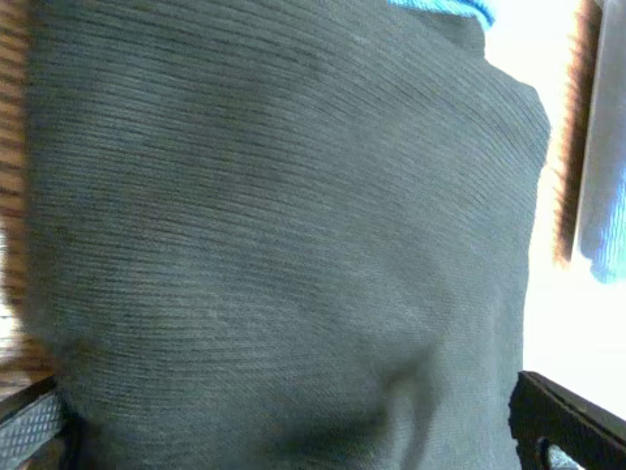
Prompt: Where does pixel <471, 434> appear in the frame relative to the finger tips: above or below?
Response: Below

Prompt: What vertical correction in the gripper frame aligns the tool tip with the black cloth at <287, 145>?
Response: Up: 52 millimetres

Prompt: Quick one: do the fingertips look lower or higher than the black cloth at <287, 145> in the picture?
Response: Lower

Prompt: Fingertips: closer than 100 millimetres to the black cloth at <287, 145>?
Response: Yes

